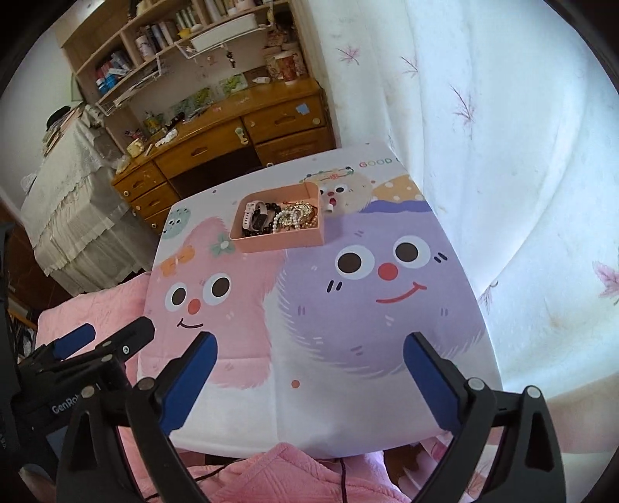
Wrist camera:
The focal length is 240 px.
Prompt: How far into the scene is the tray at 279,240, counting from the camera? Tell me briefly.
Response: About 0.421 m.

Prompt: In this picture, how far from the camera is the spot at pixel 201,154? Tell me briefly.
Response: It's 0.925 m away.

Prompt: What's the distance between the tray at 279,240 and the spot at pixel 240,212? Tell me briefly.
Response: Roughly 0.126 m.

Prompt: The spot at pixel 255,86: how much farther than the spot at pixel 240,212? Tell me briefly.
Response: Roughly 0.542 m.

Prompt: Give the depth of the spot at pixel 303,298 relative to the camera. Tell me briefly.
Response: That's 0.382 m.

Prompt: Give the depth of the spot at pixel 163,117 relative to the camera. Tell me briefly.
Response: 1.097 m or so.

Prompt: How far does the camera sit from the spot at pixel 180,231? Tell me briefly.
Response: About 0.562 m from the camera.

